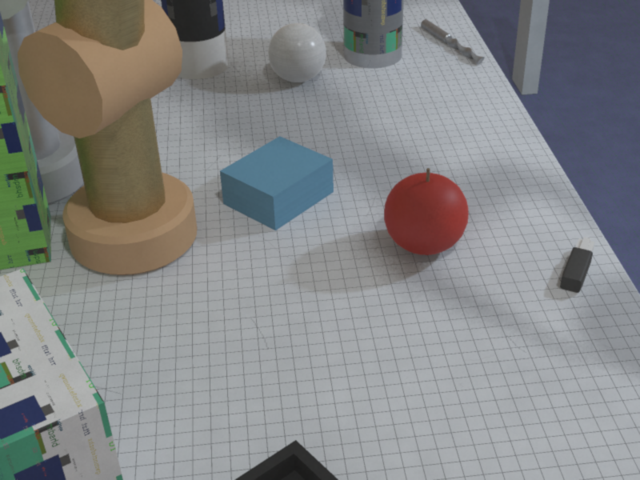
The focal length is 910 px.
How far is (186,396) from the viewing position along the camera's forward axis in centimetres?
56.5

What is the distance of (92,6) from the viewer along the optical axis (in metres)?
0.553

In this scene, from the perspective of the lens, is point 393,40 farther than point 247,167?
Yes

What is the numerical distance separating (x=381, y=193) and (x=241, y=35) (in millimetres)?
343

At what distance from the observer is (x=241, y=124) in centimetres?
83.8

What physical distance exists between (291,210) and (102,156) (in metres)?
0.156

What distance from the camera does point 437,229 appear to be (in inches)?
25.14

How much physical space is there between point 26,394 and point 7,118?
8.84 inches

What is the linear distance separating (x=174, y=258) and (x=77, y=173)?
5.39 inches

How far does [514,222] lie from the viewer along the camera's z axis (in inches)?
27.67

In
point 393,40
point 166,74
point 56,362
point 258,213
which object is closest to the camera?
point 56,362

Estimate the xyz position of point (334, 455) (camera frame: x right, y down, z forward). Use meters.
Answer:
(0.008, 0.124, 0.524)

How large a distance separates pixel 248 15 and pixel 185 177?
0.340 m

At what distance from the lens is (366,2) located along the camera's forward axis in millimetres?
882

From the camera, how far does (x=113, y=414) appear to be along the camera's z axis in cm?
55.4

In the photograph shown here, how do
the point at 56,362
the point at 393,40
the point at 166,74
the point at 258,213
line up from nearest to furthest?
the point at 56,362 < the point at 166,74 < the point at 258,213 < the point at 393,40

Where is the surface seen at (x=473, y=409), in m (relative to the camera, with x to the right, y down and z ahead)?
(0.092, 0.102, 0.550)

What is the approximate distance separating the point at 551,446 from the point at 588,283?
0.156 m

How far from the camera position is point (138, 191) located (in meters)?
0.644

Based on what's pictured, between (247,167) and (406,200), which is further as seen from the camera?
(247,167)

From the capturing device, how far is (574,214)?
710mm

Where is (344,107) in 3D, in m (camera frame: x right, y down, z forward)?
(0.023, -0.125, 0.858)

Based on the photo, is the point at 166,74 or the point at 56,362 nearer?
the point at 56,362
